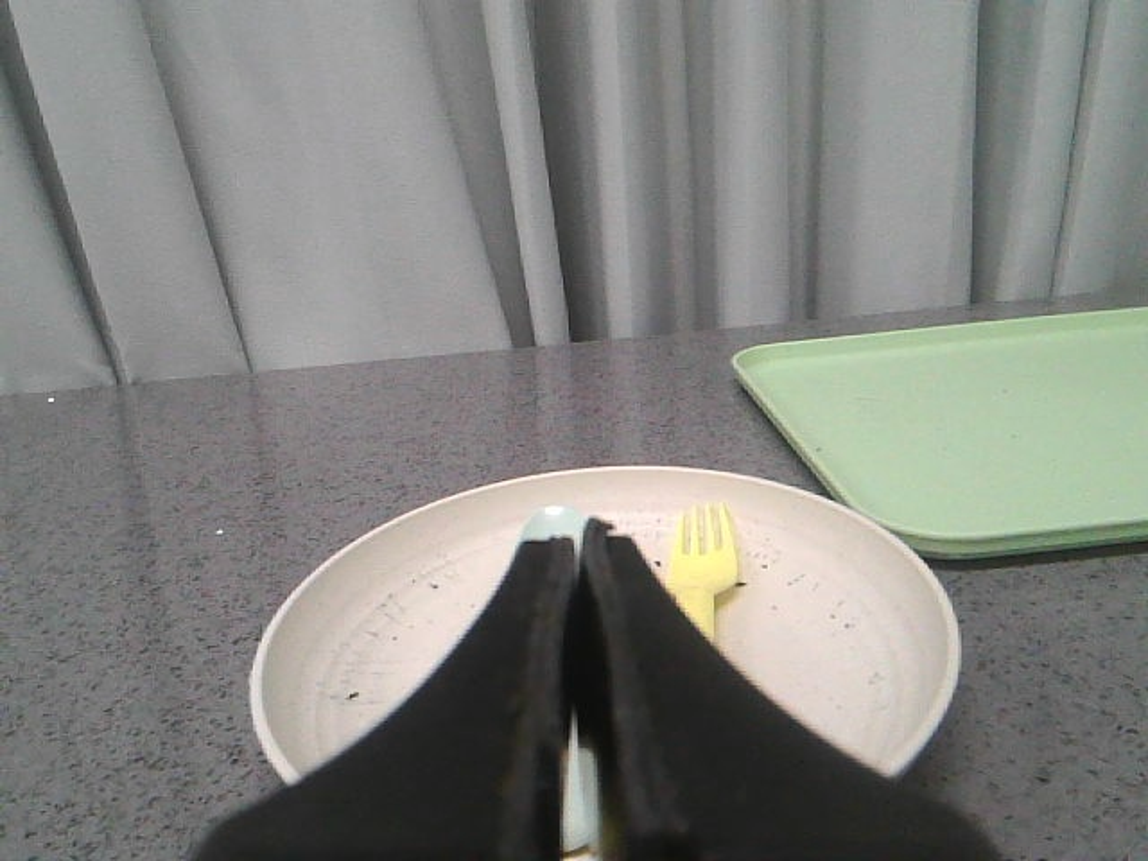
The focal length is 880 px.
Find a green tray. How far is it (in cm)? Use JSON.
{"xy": [969, 422], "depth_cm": 43.6}
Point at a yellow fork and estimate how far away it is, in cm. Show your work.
Position in the image: (704, 551)
Opposite edges: (669, 558), (739, 576)
Apparent size = √((739 − 669)² + (576 − 558)²) = 72 px
True size ≈ 2.7 cm
Distance = focal length × true size / apparent size = 880 × 2.7 / 72 = 33.0 cm
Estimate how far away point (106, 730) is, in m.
0.269
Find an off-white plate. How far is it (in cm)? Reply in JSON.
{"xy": [840, 634], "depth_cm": 27.7}
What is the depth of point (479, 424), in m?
0.505
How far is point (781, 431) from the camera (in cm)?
43.3
